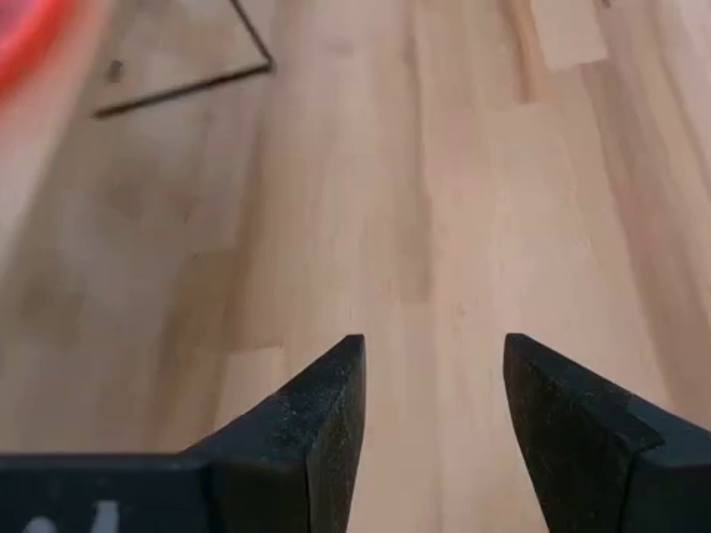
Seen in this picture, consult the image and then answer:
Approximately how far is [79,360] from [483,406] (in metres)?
0.283

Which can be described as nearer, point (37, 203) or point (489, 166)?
point (37, 203)

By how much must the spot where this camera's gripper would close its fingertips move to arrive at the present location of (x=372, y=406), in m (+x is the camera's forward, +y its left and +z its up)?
(0.157, 0.010, -0.058)

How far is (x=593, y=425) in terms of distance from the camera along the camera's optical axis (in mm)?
65

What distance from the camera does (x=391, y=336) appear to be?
0.280 m

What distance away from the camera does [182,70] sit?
0.486 m

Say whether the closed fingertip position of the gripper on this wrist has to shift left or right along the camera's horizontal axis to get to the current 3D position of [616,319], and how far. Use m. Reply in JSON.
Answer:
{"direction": "right", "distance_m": 0.118}

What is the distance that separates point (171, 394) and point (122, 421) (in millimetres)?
36

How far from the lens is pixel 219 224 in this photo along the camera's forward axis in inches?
14.55

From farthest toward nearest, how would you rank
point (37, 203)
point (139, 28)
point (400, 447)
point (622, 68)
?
point (139, 28)
point (622, 68)
point (400, 447)
point (37, 203)

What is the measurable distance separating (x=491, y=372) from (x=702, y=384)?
100mm

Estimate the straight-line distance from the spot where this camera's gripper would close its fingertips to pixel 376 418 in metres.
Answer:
0.166

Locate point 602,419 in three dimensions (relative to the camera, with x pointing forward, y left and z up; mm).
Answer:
(64, -34, -21)

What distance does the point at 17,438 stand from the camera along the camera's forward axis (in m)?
0.337

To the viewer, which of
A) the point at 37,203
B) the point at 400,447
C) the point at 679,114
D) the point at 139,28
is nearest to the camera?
the point at 37,203

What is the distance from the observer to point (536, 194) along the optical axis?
0.290 m

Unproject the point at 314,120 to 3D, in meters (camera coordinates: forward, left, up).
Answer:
(0.389, 0.032, 0.117)

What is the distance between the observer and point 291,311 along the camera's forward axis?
312mm

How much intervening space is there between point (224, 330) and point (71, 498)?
294 mm

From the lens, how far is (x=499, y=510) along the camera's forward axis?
8.65 inches

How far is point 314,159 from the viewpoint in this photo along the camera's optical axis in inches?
14.52

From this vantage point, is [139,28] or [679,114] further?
[139,28]

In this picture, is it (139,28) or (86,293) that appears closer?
(86,293)

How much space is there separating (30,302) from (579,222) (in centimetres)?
41.2

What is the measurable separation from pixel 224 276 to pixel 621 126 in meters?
0.284

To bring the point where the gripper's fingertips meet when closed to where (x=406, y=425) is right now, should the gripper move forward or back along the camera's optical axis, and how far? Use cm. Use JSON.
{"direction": "forward", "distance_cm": 14.6}

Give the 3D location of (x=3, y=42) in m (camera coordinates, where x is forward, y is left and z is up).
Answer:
(0.244, 0.169, 0.108)
